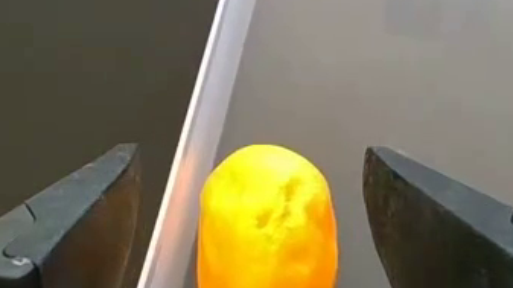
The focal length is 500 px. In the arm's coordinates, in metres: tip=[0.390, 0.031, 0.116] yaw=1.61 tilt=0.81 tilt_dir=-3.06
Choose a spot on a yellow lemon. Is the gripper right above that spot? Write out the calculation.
Yellow lemon: pixel (268, 247)
Going straight down, the gripper lands at: (248, 227)
Offset right in the picture ~ 0.007 m
Offset up in the picture ~ -0.007 m
Picture right, in the arm's axes = (cos(yaw), sin(yaw)) = (cos(1.61), sin(1.61)) = (-0.039, 0.999)
Picture up, in the arm's axes = (-sin(yaw), cos(yaw)) = (-0.999, -0.039)
Move = offset right * picture right + offset up * picture up = 0.007 * (-0.039, 0.999) + (-0.007) * (-0.999, -0.039) = (0.007, 0.007) m
New position = tip + move = (0.390, 0.031) + (0.007, 0.007) = (0.397, 0.038) m
Length of the move = sqrt(0.007**2 + 0.007**2) = 0.010 m
Lined up (within 0.02 m)? 0.010 < 0.02, so yes
